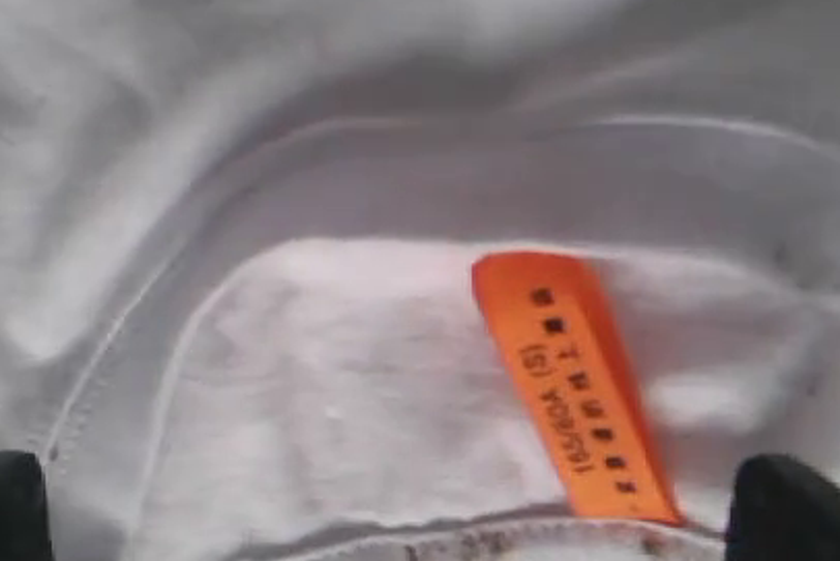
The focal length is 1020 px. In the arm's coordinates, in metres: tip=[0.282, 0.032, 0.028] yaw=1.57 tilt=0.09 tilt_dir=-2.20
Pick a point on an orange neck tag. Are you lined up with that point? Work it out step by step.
Orange neck tag: at (572, 381)
Going straight down, the gripper lands at: (410, 386)
Offset right in the picture ≈ 0.024 m
Offset up in the picture ≈ 0.006 m
Picture right, in the arm's axes = (cos(yaw), sin(yaw)) = (cos(1.57), sin(1.57)) = (0.001, 1.000)
Picture up, in the arm's axes = (-sin(yaw), cos(yaw)) = (-1.000, 0.001)
Move = offset right * picture right + offset up * picture up = 0.024 * (0.001, 1.000) + 0.006 * (-1.000, 0.001) = (-0.006, 0.024) m
Goal = tip + move = (0.282, 0.032) + (-0.006, 0.024) = (0.276, 0.056) m
Length of the move = sqrt((-0.006)^2 + 0.024^2) = 0.025 m
Lined up (within 0.02 m)? 0.025 >= 0.02, so no
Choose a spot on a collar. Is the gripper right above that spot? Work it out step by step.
Collar: at (348, 139)
Going straight down, the gripper lands at: (410, 386)
Offset right in the picture ≈ -0.009 m
Offset up in the picture ≈ 0.039 m
Picture right, in the arm's axes = (cos(yaw), sin(yaw)) = (cos(1.57), sin(1.57)) = (0.001, 1.000)
Picture up, in the arm's axes = (-sin(yaw), cos(yaw)) = (-1.000, 0.001)
Move = offset right * picture right + offset up * picture up = -0.009 * (0.001, 1.000) + 0.039 * (-1.000, 0.001) = (-0.039, -0.009) m
Goal = tip + move = (0.282, 0.032) + (-0.039, -0.009) = (0.243, 0.023) m
Length of the move = sqrt((-0.039)^2 + (-0.009)^2) = 0.040 m
Lined up (within 0.02 m)? 0.040 >= 0.02, so no
